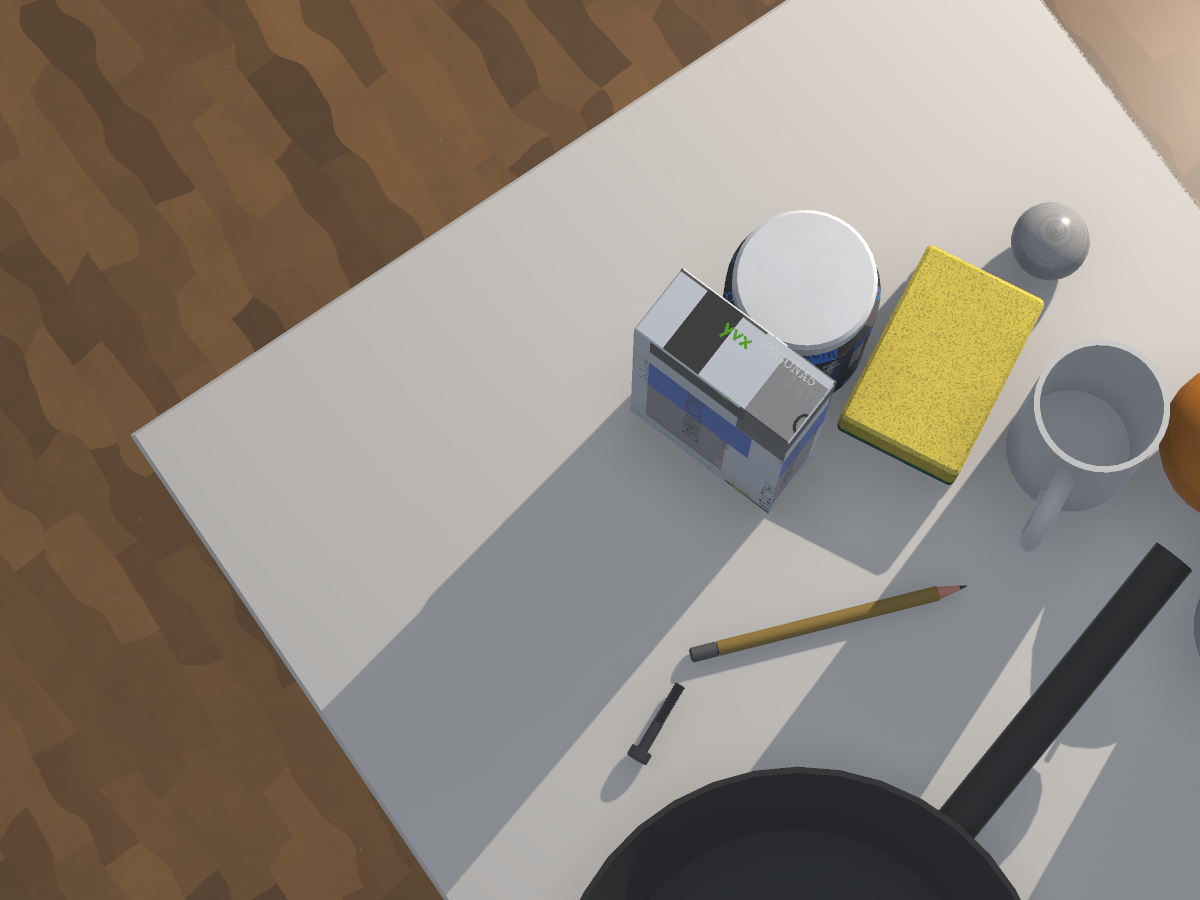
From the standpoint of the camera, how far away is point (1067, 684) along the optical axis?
4.860 feet

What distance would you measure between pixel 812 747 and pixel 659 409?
7.32 inches

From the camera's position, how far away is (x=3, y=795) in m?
2.417

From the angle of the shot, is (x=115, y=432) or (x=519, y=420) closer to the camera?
(x=519, y=420)

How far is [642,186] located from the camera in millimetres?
1595

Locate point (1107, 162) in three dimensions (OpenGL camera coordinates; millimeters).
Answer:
(263, 149, -1597)

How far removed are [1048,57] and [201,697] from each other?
106.8 centimetres

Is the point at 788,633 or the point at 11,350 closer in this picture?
the point at 788,633

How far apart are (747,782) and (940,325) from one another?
25.2cm

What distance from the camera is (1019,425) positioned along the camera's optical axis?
1517 mm

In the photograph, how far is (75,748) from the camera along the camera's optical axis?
2424 millimetres

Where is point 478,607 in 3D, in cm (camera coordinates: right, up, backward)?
(-6.1, -7.9, -155.0)

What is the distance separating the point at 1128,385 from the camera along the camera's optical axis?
4.976ft

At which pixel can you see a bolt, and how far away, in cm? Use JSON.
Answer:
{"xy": [655, 727], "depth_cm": 152.9}

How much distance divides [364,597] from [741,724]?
0.200 m

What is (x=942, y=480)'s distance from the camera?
5.112 ft

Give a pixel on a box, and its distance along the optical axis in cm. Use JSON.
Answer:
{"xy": [727, 390], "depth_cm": 139.4}

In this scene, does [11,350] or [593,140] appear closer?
[593,140]

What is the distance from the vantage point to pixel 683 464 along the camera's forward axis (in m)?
1.565
